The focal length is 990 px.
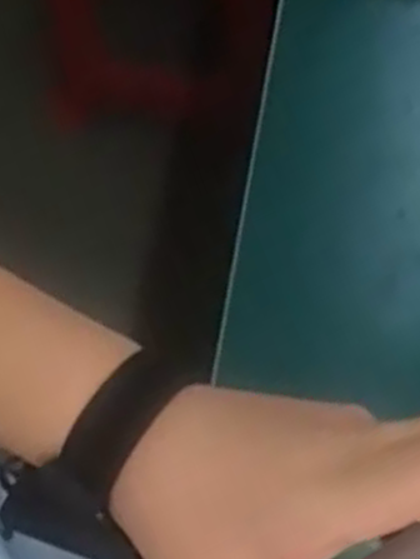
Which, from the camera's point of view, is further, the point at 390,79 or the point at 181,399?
the point at 390,79

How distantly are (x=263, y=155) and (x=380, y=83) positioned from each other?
0.351ft

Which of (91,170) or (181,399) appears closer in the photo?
(181,399)

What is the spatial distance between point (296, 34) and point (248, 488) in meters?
0.524

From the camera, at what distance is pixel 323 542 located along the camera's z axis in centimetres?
30.4

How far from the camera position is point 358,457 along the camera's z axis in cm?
30.8

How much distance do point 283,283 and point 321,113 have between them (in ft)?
0.433

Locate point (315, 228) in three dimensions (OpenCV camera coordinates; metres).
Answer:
(0.079, -0.038, 0.738)

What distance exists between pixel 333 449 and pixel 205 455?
4.2 centimetres

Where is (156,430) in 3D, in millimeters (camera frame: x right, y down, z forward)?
(-18, 51, 329)

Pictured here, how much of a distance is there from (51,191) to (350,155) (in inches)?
33.82

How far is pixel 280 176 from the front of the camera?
763 mm

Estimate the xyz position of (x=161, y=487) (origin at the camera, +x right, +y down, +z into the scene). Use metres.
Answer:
(-0.015, 0.067, 0.318)

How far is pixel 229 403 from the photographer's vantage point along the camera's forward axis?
0.345 m

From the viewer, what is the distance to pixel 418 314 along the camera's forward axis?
2.292ft

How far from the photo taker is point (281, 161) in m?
0.763

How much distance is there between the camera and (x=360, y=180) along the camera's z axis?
72.5 cm

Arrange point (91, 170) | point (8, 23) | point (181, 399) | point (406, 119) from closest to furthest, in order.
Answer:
point (181, 399) < point (406, 119) < point (8, 23) < point (91, 170)

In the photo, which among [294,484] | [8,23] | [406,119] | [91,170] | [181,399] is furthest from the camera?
[91,170]

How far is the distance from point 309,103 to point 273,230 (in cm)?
10.0

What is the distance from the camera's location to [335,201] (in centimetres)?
73.3

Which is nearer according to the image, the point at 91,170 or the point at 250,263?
the point at 250,263

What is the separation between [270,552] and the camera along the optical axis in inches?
11.97
